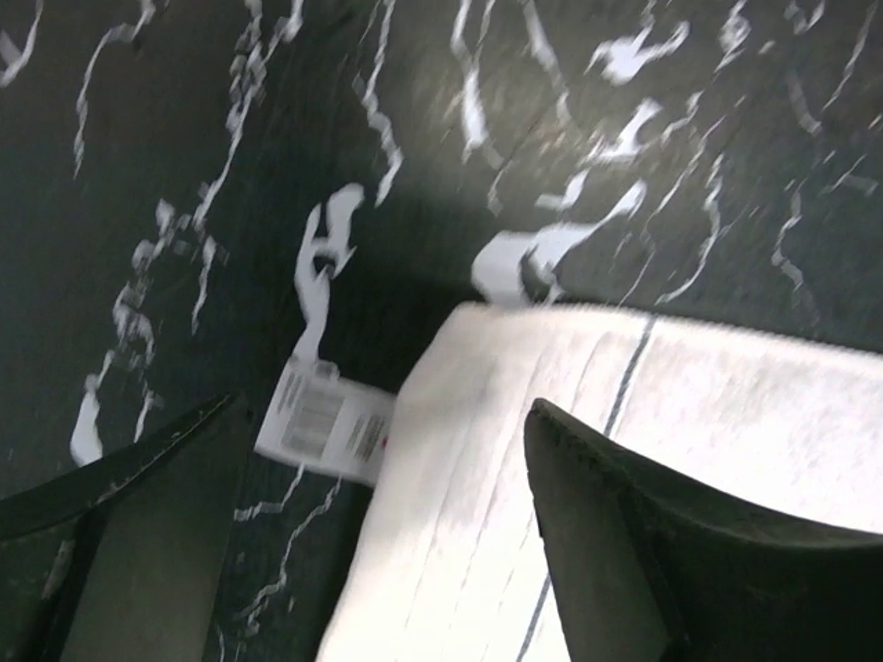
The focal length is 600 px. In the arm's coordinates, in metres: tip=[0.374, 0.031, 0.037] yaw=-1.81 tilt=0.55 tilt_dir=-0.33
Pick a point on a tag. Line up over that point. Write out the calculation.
Tag: pixel (330, 414)
Going straight down, the gripper lands at: (379, 378)
Offset right in the image ≈ -0.015 m
Offset up in the image ≈ -0.011 m
Image right, in the arm's axes = (cos(yaw), sin(yaw)) = (cos(-1.81), sin(-1.81)) = (-0.237, -0.972)
Image up, in the arm's axes = (-sin(yaw), cos(yaw)) = (0.972, -0.237)
Move = offset right · image right + offset up · image up = -0.015 · (-0.237, -0.972) + (-0.011) · (0.972, -0.237) = (-0.007, 0.017) m
Goal = tip + move = (0.374, 0.031) + (-0.007, 0.017) = (0.367, 0.048) m
Length of the move = √((-0.007)² + 0.017²) = 0.018 m
Lined up already (within 0.02 m)? 0.018 < 0.02, so yes
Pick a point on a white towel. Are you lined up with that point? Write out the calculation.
White towel: pixel (829, 430)
Going straight down, the gripper lands at: (379, 378)
Offset right in the image ≈ 0.138 m
Offset up in the image ≈ -0.020 m
Image right, in the arm's axes = (cos(yaw), sin(yaw)) = (cos(-1.81), sin(-1.81)) = (-0.237, -0.972)
Image up, in the arm's axes = (-sin(yaw), cos(yaw)) = (0.972, -0.237)
Move = offset right · image right + offset up · image up = 0.138 · (-0.237, -0.972) + (-0.020) · (0.972, -0.237) = (-0.052, -0.129) m
Goal = tip + move = (0.374, 0.031) + (-0.052, -0.129) = (0.322, -0.098) m
Length of the move = √((-0.052)² + (-0.129)²) = 0.139 m
Lined up (within 0.02 m)? 0.139 ≥ 0.02, so no
